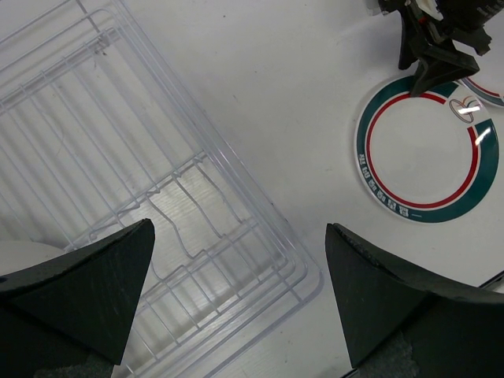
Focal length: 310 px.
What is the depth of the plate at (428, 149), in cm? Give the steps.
True size ≈ 20.4 cm
Opposite edges: (355, 140), (497, 161)
Size in pixels = sqrt((497 - 355)^2 + (161 - 140)^2) = 144 px
Distance = focal length * true size / size in pixels = 310 * 20.4 / 144 = 43.9 cm
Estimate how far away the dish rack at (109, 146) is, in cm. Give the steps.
True size ≈ 26.1 cm
Opposite edges: (35, 241), (205, 116)
Size in pixels = sqrt((205 - 35)^2 + (241 - 116)^2) = 211 px
Distance = focal length * true size / size in pixels = 310 * 26.1 / 211 = 38.3 cm
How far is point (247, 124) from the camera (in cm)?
40.4
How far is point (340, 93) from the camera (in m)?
0.415
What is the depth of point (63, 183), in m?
0.381
